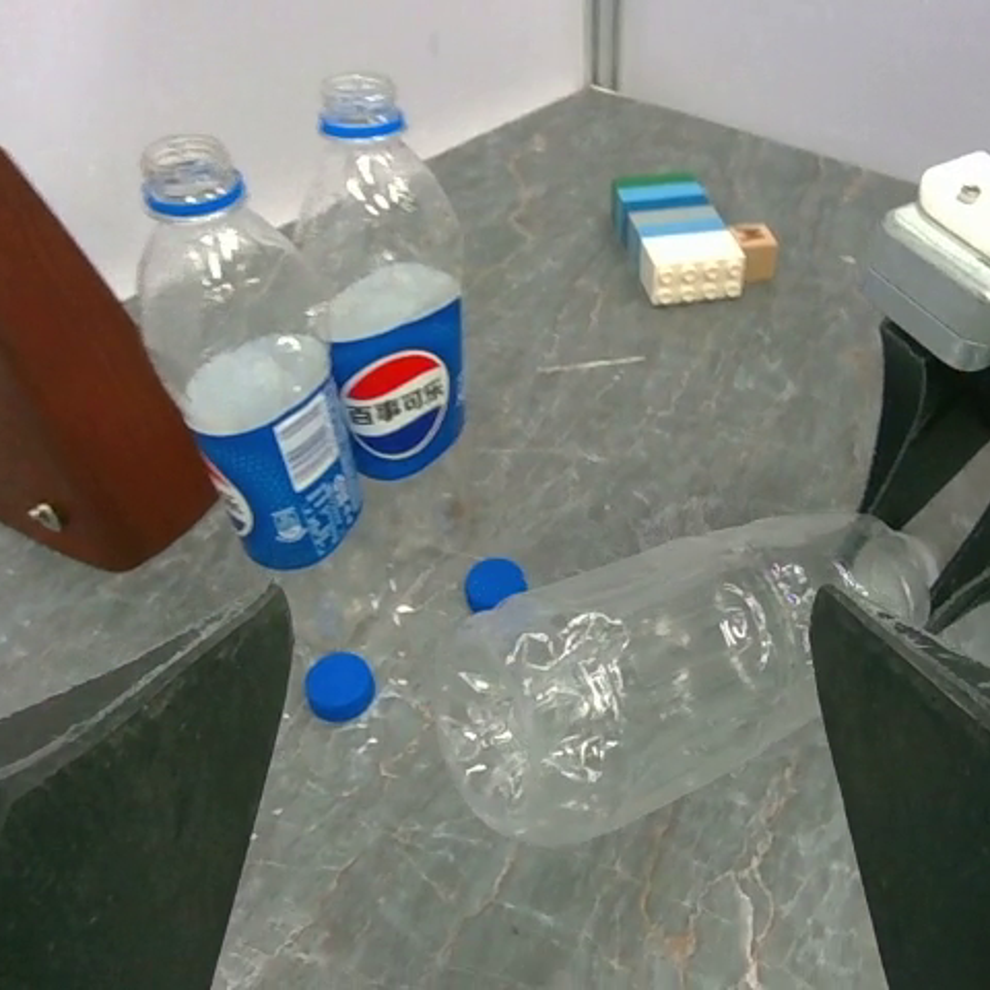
Hand placement for shoving the small bottle at pixel (229,293) toward the gripper: right or left side of it, from the camera's view?
Left.
Is the gripper's left side, from the camera's view, the side facing the cap at pixel (339,679)?
Yes.
If this photo were flipped left-to-right, on which side would the small bottle at pixel (229,293) appear, right or left?
Right.
After applying np.flipud to the image, which would appear higher, the cap at pixel (339,679) or the blue label at pixel (283,475)?
The cap.
